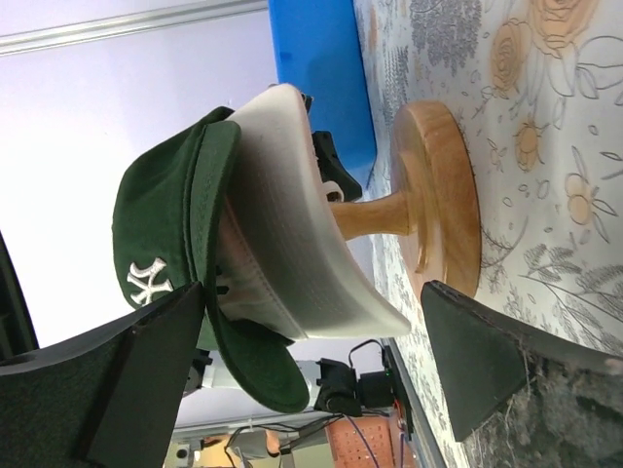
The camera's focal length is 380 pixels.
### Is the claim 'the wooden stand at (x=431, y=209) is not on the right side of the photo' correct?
no

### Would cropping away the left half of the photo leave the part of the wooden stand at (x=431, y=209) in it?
yes

